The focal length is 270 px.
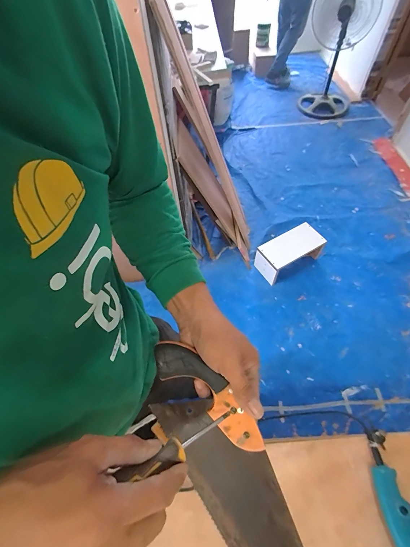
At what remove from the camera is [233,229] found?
1.611 m

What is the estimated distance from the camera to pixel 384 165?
2.174m

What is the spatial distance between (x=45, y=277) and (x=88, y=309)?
64 mm

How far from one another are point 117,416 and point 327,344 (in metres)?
1.336

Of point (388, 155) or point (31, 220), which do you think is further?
point (388, 155)

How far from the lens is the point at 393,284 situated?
153.4cm

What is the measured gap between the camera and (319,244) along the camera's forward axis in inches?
60.78

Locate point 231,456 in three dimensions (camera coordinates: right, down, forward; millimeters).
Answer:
(33, 222, 325)

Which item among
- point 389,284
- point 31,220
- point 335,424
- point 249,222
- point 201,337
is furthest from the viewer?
point 249,222

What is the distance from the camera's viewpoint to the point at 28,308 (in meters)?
0.181

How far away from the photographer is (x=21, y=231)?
0.535 ft

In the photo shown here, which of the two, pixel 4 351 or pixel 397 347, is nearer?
pixel 4 351

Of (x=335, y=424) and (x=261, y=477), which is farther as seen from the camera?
(x=335, y=424)

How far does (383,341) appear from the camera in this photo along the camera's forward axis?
54.40 inches

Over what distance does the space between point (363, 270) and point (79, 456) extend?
1783 millimetres

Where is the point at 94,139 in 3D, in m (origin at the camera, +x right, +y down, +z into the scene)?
(-0.082, -0.099, 0.199)

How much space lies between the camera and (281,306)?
154.8cm

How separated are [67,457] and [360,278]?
68.36 inches

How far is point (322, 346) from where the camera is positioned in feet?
4.605

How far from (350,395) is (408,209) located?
4.743 feet

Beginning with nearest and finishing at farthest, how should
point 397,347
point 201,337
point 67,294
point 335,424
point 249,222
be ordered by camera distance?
point 67,294 → point 201,337 → point 335,424 → point 397,347 → point 249,222

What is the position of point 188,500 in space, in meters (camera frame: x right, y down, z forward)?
(-0.034, 0.487, 0.575)

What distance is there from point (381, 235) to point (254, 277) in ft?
3.129
